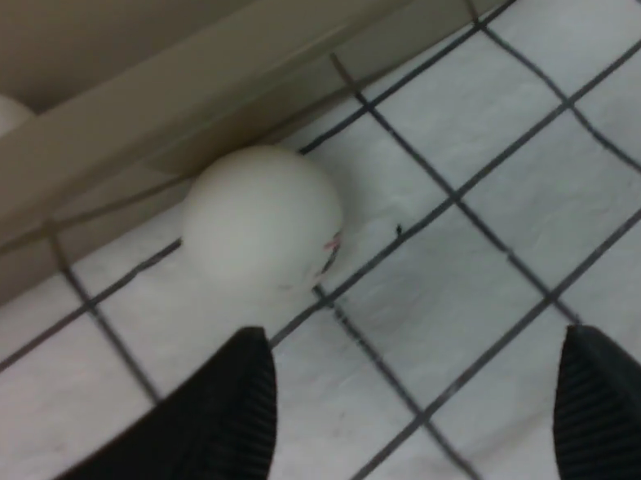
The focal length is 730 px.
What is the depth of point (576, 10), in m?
0.250
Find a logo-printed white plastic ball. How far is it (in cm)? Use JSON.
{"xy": [263, 204], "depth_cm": 17.5}
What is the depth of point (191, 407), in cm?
8.8
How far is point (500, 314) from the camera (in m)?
0.203
